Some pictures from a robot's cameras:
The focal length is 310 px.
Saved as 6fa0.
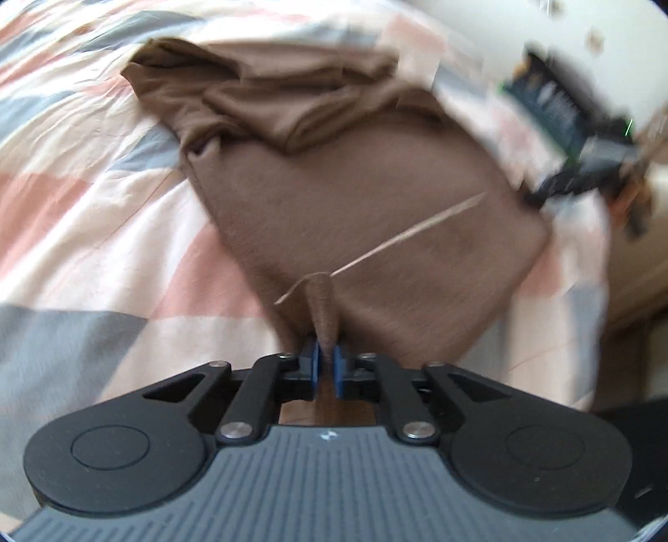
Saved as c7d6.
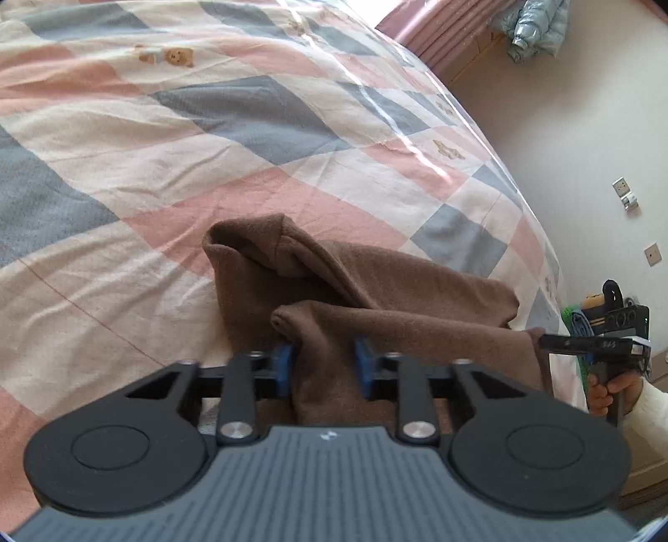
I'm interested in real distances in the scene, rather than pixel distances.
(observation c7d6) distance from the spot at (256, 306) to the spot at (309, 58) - 41 centimeters.
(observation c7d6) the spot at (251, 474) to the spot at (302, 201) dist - 22 centimeters.
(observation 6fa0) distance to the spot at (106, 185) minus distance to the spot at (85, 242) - 3 centimeters.
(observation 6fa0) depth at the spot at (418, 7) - 138 centimeters.
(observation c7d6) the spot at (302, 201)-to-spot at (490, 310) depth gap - 4 centimeters.
